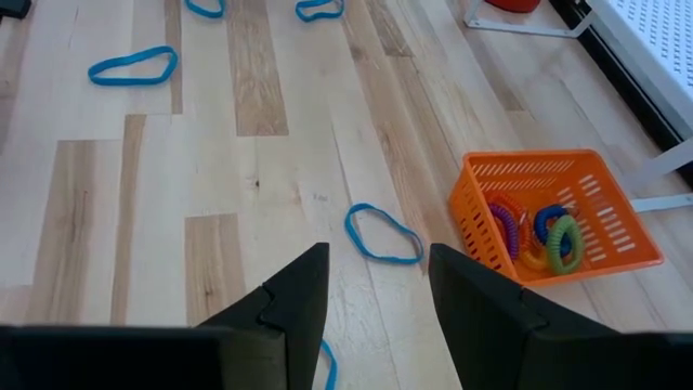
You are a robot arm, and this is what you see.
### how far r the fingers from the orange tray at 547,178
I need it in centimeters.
30.1cm

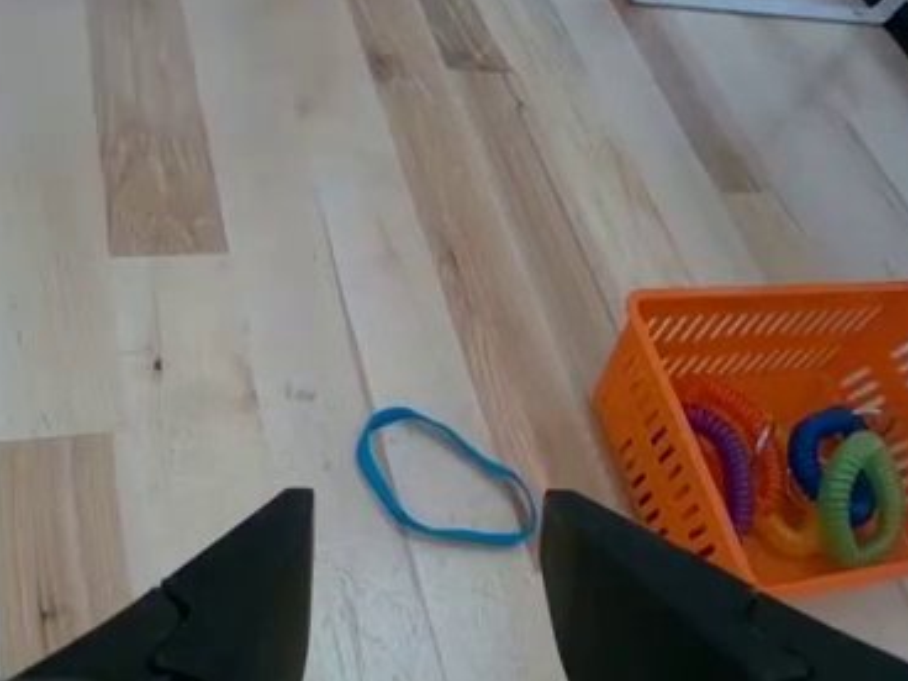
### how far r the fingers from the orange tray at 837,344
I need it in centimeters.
30.8cm

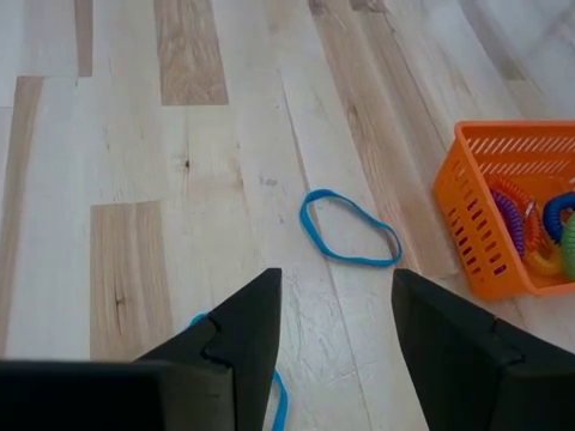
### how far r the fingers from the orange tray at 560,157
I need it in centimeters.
27.0cm

